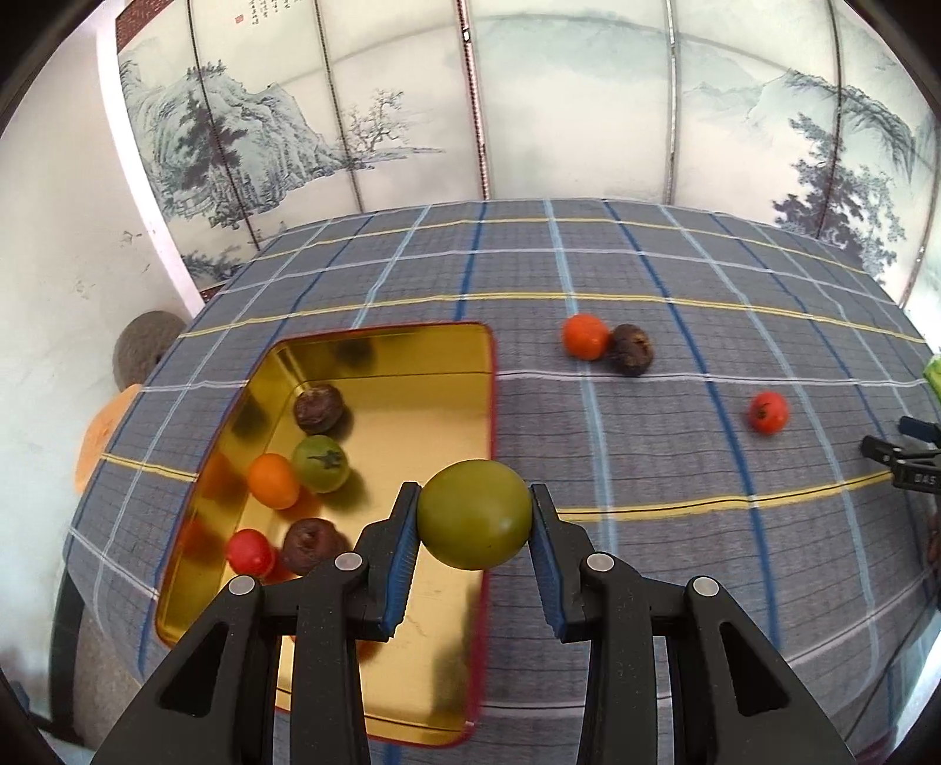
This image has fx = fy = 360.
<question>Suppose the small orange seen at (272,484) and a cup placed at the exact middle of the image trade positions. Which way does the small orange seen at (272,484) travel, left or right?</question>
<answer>Right.</answer>
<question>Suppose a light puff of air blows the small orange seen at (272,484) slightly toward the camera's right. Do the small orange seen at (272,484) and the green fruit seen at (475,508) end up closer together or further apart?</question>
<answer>Closer together.</answer>
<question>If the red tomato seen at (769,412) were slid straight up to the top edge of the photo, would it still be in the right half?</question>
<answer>Yes.</answer>
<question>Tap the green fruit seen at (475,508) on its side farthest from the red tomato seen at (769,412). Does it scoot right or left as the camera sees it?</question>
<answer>Right.</answer>
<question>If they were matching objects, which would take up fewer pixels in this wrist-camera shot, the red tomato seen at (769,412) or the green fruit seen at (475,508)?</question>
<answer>The red tomato.</answer>
